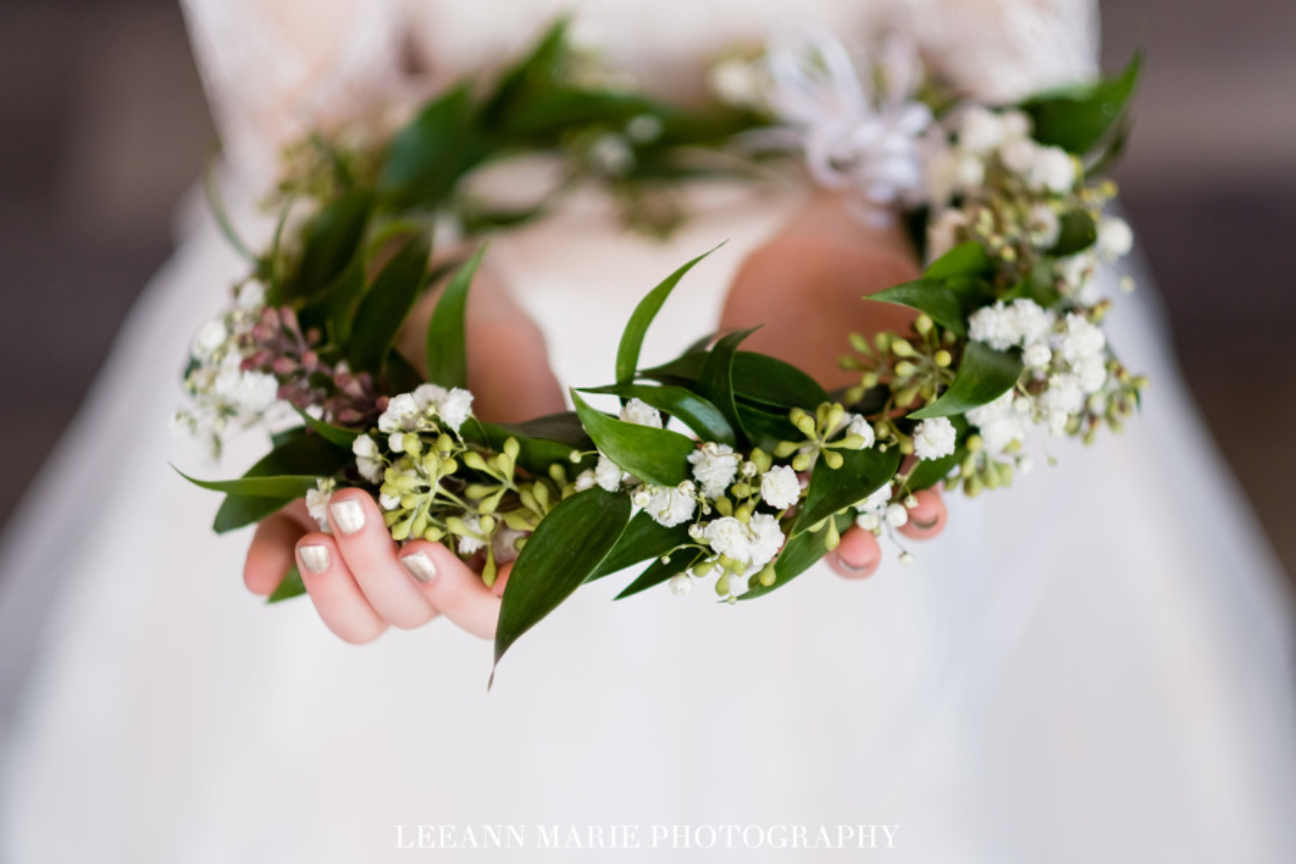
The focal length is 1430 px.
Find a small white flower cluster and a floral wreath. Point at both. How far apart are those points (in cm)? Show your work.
Small white flower cluster: pixel (225, 379), depth ≈ 37.9 cm
Floral wreath: pixel (714, 390), depth ≈ 36.2 cm
Gap in the image plane ≈ 12.9 cm
Depth gap = 37.9 − 36.2 = 1.7 cm
Distance = √(gap in the image plane² + depth gap²) = √(12.9² + 1.7²) = 13.0 cm
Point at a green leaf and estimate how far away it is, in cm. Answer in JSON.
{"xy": [750, 379], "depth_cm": 36.9}
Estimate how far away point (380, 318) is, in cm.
40.1
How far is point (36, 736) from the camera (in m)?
0.522
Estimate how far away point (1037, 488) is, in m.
0.532
